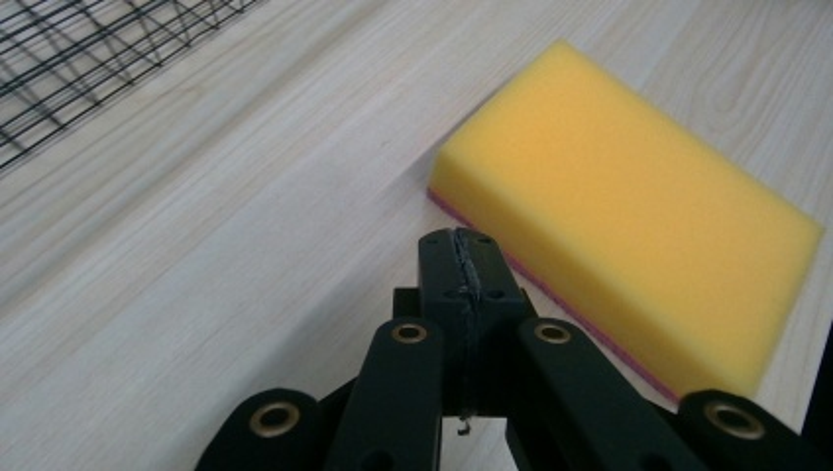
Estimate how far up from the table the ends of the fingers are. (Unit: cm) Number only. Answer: 3
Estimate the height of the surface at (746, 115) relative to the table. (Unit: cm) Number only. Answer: 0
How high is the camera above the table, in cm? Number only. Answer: 14
